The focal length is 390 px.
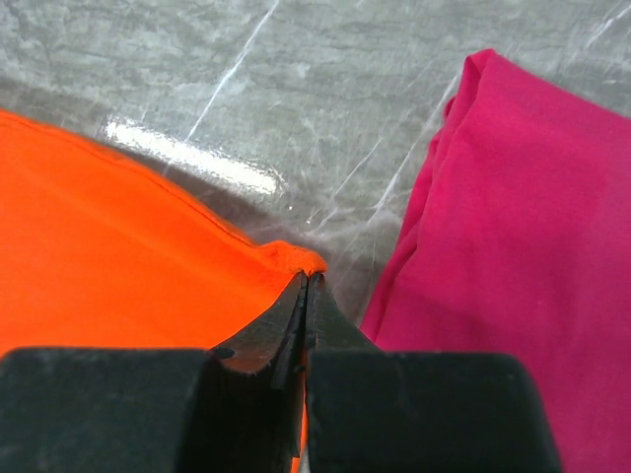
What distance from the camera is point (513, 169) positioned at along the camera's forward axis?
0.180 meters

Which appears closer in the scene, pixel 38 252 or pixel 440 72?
pixel 440 72

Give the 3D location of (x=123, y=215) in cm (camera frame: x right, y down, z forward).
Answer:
(-12.1, -1.2, 23.5)

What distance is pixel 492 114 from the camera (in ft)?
0.561

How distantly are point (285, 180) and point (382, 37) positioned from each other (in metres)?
0.097

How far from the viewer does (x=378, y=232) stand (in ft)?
0.727

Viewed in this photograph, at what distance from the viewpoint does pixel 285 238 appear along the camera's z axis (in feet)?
0.747

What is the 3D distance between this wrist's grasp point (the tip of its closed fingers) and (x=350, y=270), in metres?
0.078

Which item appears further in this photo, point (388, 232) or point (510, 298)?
point (388, 232)

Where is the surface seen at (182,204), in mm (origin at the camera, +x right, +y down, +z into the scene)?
(-83, -18, 228)

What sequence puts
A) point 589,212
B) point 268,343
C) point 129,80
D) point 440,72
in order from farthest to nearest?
point 129,80 → point 440,72 → point 589,212 → point 268,343

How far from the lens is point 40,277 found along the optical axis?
0.790 ft

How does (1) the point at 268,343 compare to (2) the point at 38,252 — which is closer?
(1) the point at 268,343

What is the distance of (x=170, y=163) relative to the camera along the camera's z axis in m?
0.234

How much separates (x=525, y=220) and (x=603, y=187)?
38 mm

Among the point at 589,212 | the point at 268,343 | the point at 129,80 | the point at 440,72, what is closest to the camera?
the point at 268,343

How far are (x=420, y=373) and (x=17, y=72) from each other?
1.029 feet

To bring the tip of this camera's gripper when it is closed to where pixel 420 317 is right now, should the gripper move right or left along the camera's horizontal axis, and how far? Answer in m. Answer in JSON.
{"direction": "right", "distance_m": 0.054}

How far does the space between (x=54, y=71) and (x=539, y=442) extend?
0.305m

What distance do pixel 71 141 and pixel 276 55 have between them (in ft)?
0.448

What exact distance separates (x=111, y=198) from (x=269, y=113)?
4.33 inches

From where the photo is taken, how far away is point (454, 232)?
7.43 inches

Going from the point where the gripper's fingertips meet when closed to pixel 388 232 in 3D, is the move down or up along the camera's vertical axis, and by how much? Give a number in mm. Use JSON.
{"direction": "up", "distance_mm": 20}

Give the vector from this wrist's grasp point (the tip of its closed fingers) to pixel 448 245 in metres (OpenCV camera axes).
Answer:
(0.066, -0.013, 0.040)

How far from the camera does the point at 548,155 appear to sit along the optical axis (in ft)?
0.580

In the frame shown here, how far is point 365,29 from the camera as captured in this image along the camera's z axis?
0.218 meters

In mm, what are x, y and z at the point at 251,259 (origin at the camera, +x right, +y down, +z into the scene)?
(-39, 14, 212)
